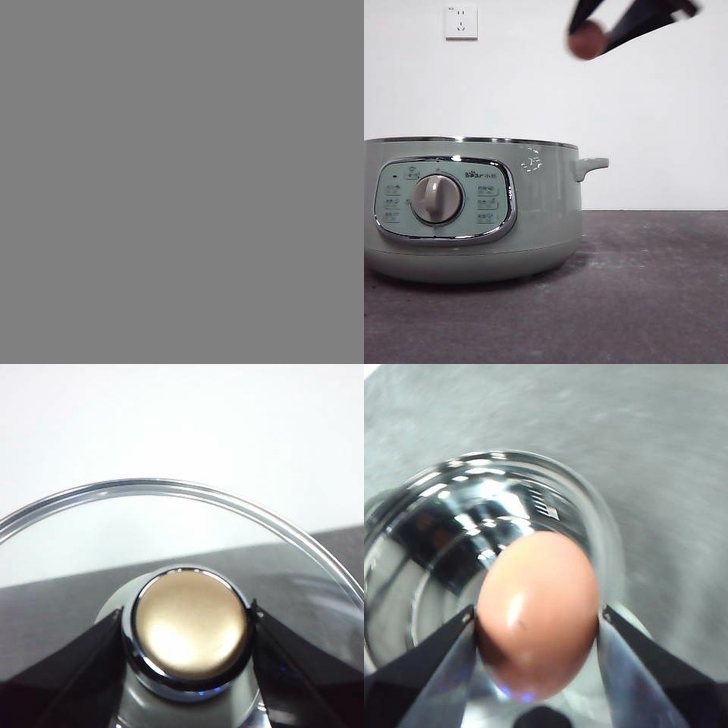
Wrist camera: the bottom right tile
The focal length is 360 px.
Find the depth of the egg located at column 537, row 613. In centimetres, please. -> roughly 10.6 centimetres
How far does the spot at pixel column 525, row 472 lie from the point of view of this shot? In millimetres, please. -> roughly 330 millimetres
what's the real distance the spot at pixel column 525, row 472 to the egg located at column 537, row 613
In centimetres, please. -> roughly 24.2 centimetres
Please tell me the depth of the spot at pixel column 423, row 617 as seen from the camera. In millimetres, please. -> roughly 373 millimetres
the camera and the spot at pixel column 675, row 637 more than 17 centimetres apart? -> yes
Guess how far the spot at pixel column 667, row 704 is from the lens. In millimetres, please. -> roughly 78 millimetres
